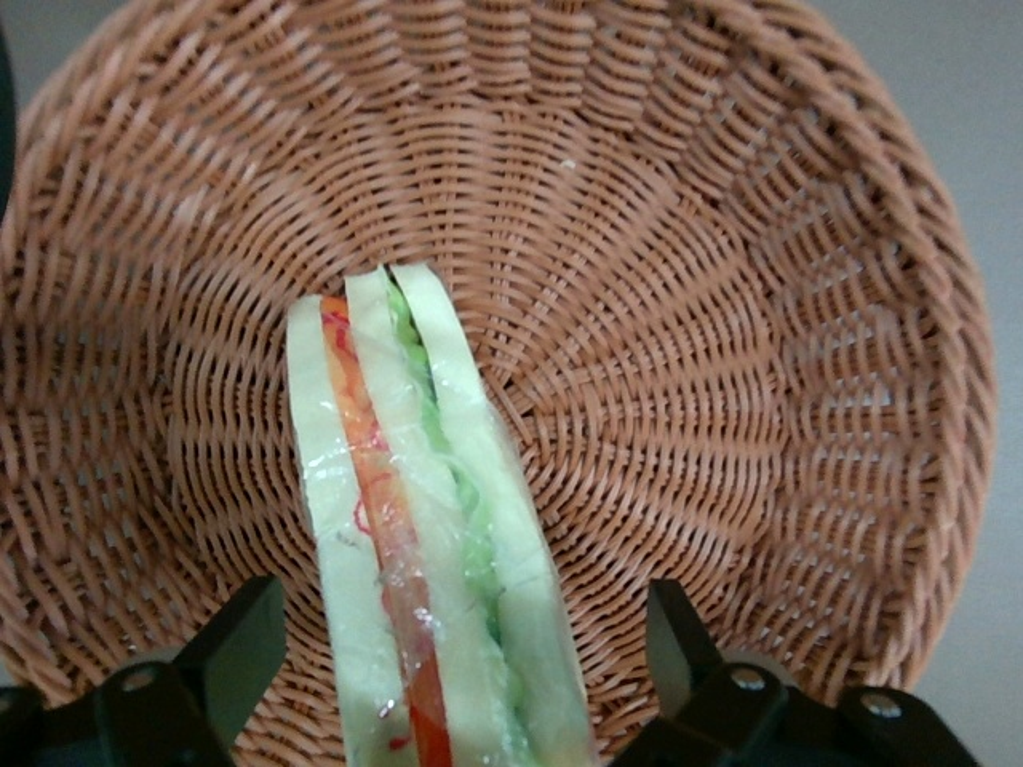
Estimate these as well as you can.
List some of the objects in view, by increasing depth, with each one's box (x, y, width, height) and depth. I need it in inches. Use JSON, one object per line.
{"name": "wrapped sandwich", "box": [288, 265, 308, 502], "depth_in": 4.9}
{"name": "brown wicker basket", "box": [0, 0, 994, 764], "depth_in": 8.2}

